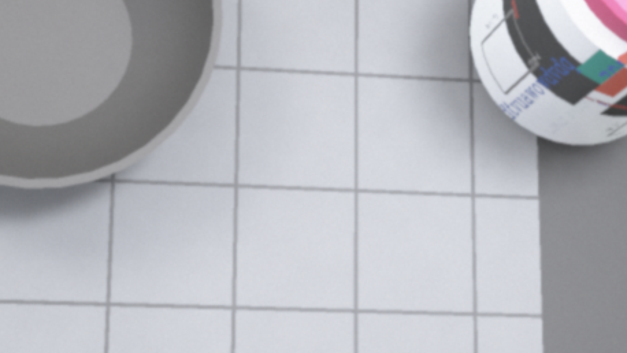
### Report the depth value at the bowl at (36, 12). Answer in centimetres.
56.5 cm

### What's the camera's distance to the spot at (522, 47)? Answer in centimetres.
53.9 cm

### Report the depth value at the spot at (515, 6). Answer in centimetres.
53.4 cm

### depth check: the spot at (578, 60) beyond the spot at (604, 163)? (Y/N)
N

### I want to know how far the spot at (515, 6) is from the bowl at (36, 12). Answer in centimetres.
16.7 cm

